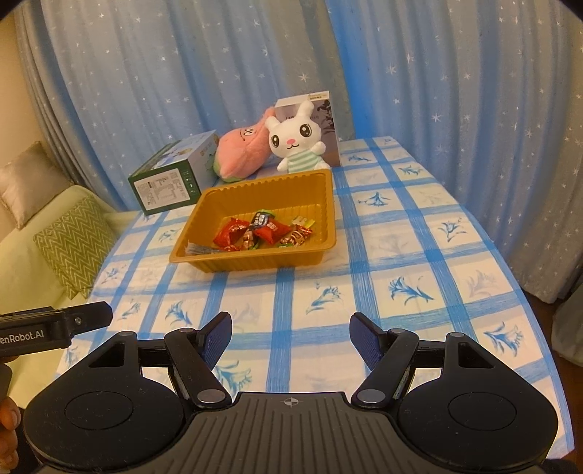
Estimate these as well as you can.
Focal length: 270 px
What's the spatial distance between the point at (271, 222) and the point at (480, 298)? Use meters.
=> Measured point to point, the point at (271, 222) and the point at (480, 298) are 0.369m apart.
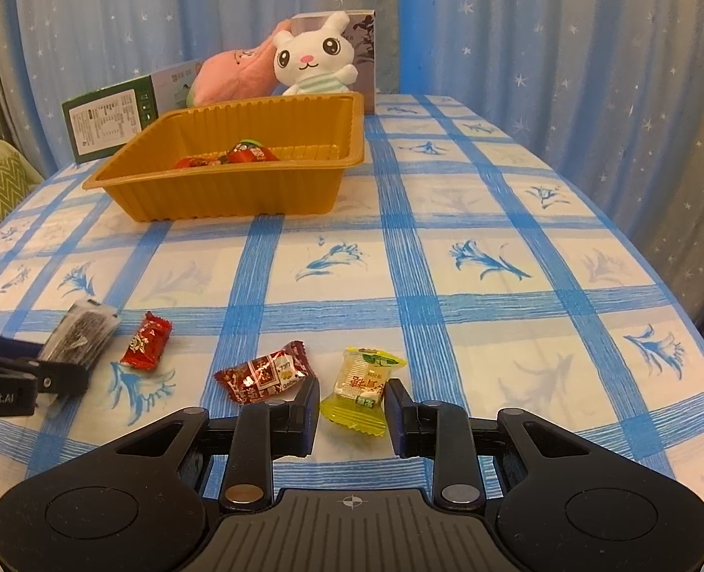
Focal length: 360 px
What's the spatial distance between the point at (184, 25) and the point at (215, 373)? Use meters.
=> Measured point to point, the point at (184, 25) and the point at (215, 373) are 0.944m apart.
